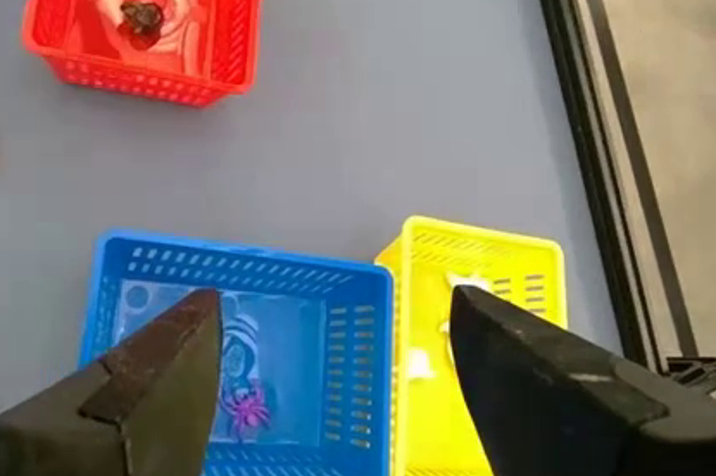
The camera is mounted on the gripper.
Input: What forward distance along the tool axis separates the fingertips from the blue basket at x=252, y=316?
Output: 19.1 cm
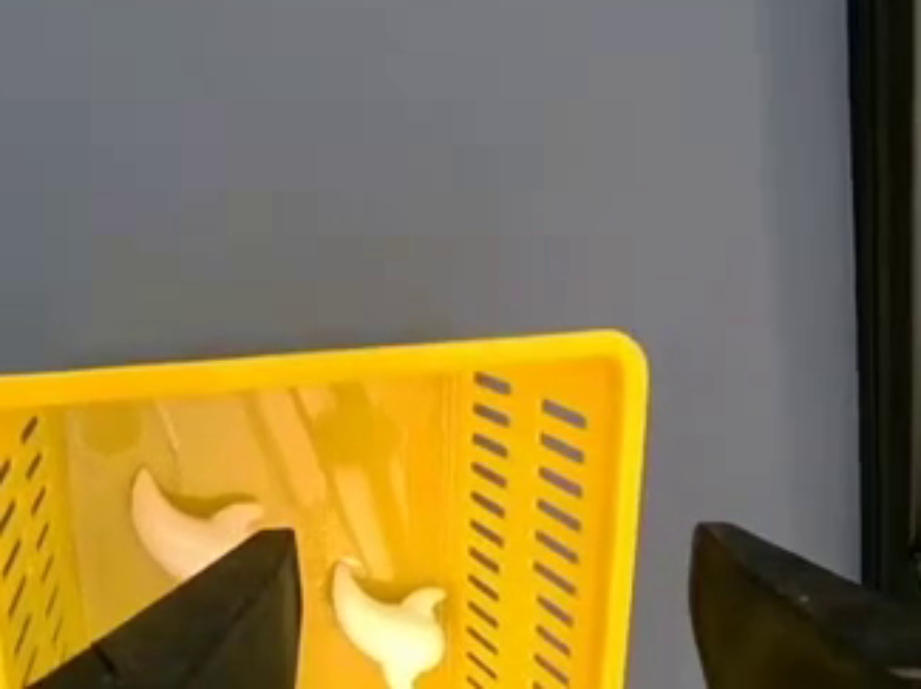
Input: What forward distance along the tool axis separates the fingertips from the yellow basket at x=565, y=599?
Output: 6.6 cm
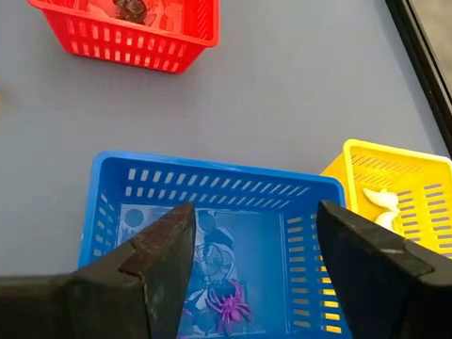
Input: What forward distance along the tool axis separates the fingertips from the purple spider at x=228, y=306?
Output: 6.0 cm
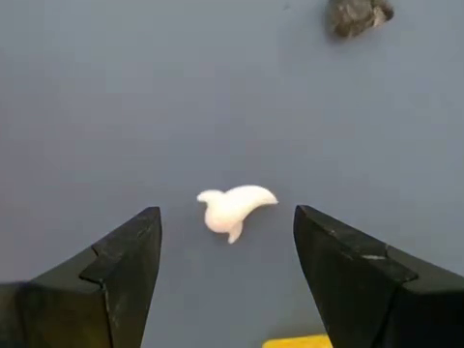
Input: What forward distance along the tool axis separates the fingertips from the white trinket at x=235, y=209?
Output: 2.6 cm
